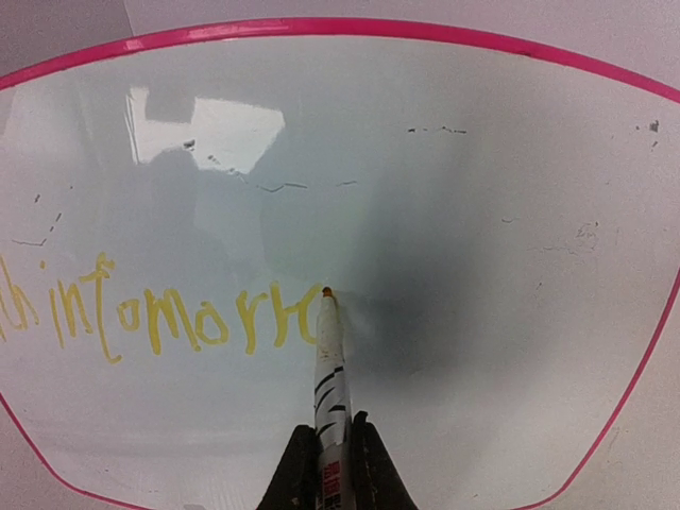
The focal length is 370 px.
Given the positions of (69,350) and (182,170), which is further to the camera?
(69,350)

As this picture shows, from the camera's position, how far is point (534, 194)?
12.1 cm

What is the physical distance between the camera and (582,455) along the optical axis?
0.192 metres

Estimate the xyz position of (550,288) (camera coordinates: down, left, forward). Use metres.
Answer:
(0.013, -0.094, 0.137)

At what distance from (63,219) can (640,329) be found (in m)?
0.288

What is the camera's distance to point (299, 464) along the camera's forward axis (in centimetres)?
7.0

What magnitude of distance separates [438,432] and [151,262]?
0.159 metres

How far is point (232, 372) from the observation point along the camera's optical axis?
15.3 cm

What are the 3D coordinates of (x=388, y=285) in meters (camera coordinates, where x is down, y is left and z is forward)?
(0.010, -0.021, 0.135)

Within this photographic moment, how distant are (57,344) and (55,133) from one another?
0.108m

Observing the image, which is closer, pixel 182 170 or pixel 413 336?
pixel 182 170

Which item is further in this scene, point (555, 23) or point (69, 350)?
point (69, 350)

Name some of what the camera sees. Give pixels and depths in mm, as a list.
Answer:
- white marker [333, 383]: 98 mm

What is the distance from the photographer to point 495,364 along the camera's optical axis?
6.01 inches

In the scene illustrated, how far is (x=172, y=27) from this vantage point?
3.80 inches

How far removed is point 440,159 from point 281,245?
0.205ft

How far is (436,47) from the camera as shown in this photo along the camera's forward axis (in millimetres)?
101

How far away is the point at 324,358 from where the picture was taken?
10.8 centimetres
